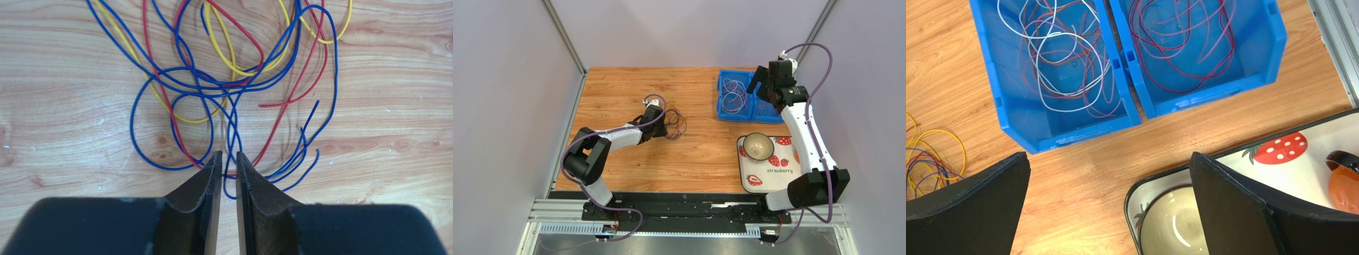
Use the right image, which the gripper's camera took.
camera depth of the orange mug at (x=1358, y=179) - 29.4cm.
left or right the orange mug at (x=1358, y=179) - Right.
